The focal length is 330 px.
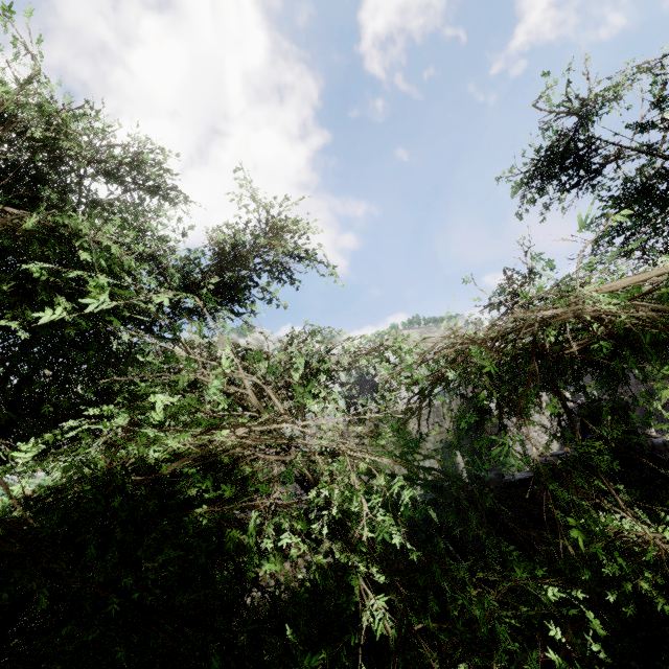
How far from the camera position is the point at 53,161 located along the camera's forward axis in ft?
13.3

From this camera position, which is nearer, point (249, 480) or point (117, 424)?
point (117, 424)

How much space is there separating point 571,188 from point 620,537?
179 inches

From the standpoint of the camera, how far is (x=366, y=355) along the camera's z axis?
5.49m

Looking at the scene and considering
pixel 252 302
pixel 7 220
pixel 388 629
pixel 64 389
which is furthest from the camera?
pixel 252 302

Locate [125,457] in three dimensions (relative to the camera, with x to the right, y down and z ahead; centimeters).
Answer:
(-106, 62, 170)

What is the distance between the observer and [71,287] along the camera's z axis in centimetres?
325

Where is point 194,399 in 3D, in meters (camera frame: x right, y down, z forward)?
(-0.82, 0.38, 1.97)

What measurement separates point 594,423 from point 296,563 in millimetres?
9564

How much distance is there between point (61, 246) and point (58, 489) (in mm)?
2280

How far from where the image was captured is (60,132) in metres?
3.65

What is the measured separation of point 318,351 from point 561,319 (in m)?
3.85

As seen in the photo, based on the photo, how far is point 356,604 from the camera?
282 cm

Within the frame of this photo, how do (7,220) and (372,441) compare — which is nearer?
(372,441)

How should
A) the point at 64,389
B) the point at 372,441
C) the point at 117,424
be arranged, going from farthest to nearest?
1. the point at 64,389
2. the point at 372,441
3. the point at 117,424

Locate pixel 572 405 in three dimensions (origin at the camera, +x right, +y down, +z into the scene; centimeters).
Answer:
(1958, 581, 2755)

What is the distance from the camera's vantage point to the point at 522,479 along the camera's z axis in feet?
24.7

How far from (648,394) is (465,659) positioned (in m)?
2.18

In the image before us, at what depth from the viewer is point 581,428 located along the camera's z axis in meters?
8.62

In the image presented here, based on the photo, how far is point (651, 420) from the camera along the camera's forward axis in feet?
6.95

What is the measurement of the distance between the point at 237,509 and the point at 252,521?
0.53 feet

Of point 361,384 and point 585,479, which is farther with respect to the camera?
point 361,384

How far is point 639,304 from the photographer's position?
1.29 metres
